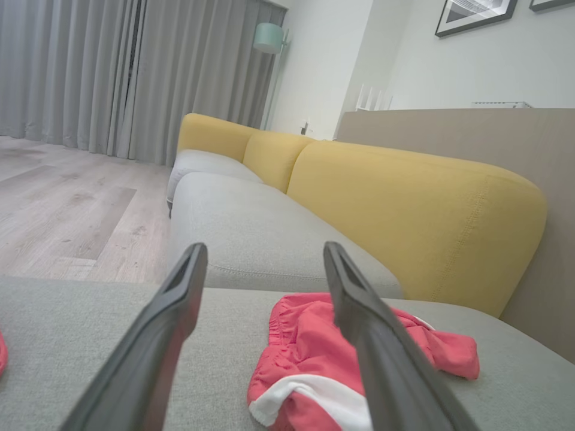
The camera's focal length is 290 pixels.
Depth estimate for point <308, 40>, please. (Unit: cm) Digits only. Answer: 261.1
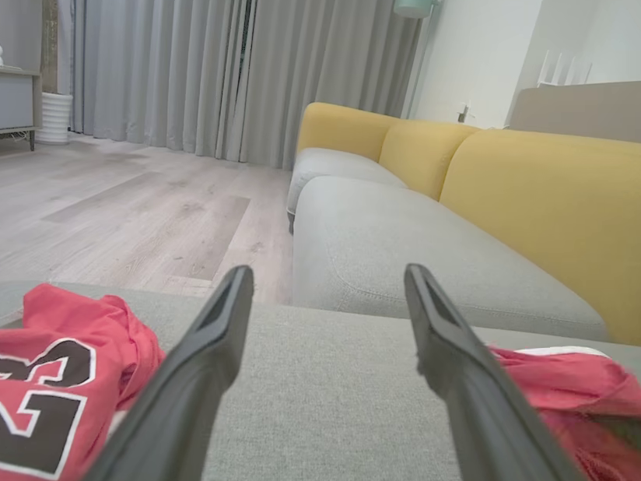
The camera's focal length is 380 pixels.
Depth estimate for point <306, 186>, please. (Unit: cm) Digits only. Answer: 149.5
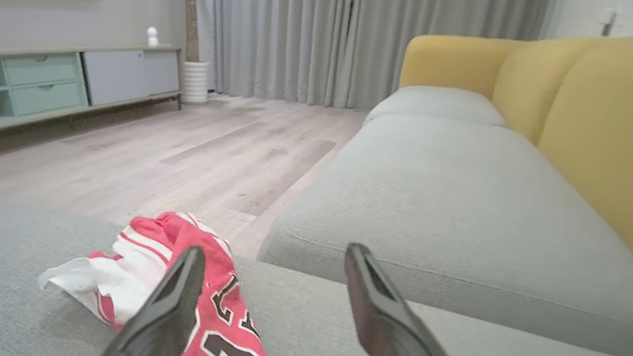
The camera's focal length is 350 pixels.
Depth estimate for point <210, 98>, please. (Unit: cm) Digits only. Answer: 359.5
